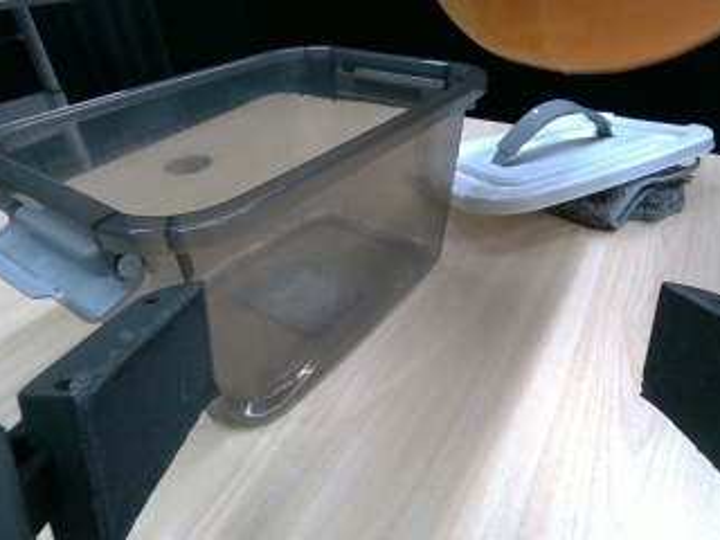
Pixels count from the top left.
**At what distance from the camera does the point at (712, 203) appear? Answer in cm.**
The camera is 39.5cm from the point at (712, 203).

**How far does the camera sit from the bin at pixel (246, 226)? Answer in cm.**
The bin at pixel (246, 226) sits about 16.5cm away.

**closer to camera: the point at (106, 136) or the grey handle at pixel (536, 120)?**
The point at (106, 136) is in front.

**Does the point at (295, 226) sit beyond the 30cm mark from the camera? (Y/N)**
N.

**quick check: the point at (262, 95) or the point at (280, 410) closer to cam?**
the point at (280, 410)

